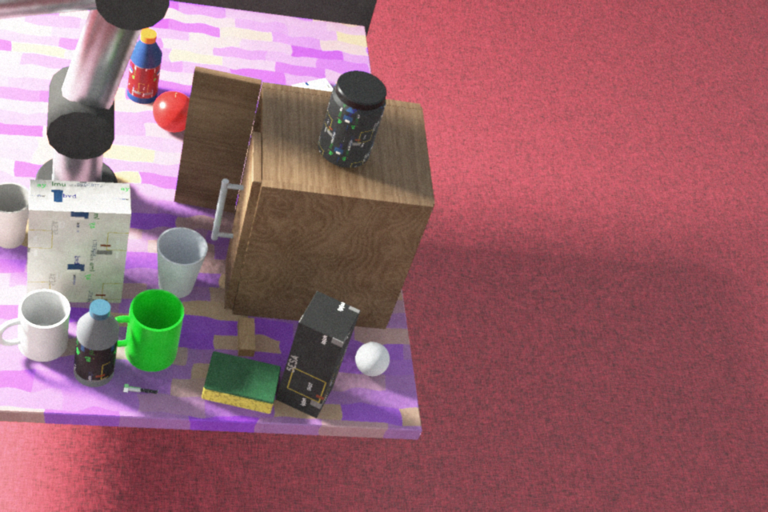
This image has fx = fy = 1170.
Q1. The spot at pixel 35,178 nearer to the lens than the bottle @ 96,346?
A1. no

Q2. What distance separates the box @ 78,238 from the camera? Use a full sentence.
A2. The range from the camera to the box @ 78,238 is 1.81 m.

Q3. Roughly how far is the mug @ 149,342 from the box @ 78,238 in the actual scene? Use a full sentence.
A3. The segment joining the mug @ 149,342 and the box @ 78,238 has a length of 0.19 m.

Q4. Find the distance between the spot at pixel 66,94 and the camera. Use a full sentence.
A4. From the viewpoint of this photo, the spot at pixel 66,94 is 1.88 m away.

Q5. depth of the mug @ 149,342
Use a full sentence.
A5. The camera is separated from the mug @ 149,342 by 1.81 m.

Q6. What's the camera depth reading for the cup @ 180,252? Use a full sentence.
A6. The cup @ 180,252 sits 1.98 m from the camera.

